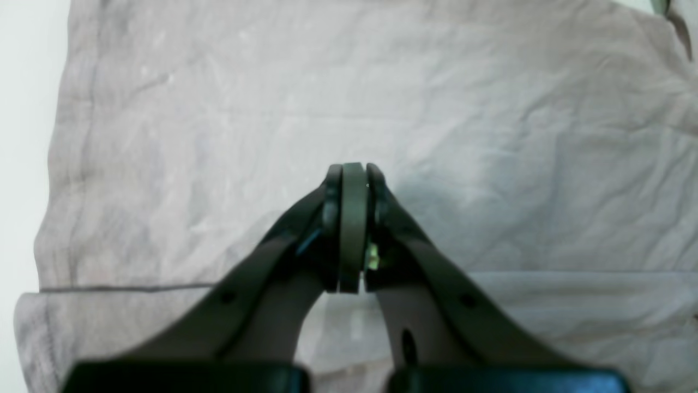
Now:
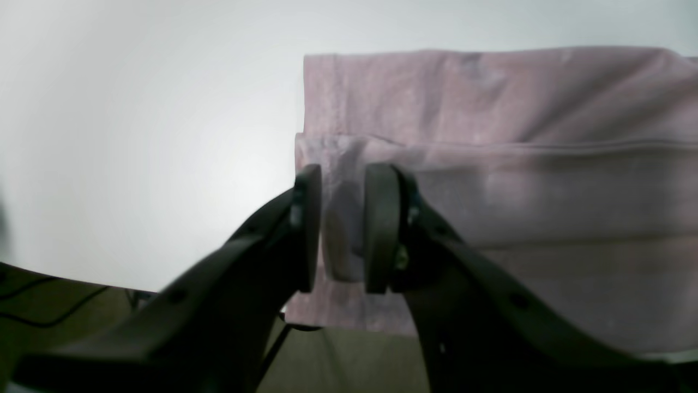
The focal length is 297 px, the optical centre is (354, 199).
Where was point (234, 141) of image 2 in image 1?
out of view
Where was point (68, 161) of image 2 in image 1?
out of view
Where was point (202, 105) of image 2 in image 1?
out of view
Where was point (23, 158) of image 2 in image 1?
out of view
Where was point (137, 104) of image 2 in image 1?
out of view
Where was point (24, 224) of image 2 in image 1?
out of view
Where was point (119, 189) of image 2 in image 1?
out of view
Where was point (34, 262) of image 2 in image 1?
out of view
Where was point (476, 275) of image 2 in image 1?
on the gripper
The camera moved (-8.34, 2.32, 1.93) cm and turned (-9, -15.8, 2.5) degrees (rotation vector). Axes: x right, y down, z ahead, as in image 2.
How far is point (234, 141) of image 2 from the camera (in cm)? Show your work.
In image 1: out of view, so can't triangulate
Depth ≈ 17.6 cm
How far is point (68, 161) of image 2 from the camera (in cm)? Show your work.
In image 1: out of view, so can't triangulate
Depth ≈ 19.4 cm
